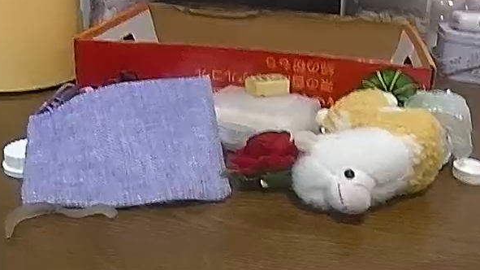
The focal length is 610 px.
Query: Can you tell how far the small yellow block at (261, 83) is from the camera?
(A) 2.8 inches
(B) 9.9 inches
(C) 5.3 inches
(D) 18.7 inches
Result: D
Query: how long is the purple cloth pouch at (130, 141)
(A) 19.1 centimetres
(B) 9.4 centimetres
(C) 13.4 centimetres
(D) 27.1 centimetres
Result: C
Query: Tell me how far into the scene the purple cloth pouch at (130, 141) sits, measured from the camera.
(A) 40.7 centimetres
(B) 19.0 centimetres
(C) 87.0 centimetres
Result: A
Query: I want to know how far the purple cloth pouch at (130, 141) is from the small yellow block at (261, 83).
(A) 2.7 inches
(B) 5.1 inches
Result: B
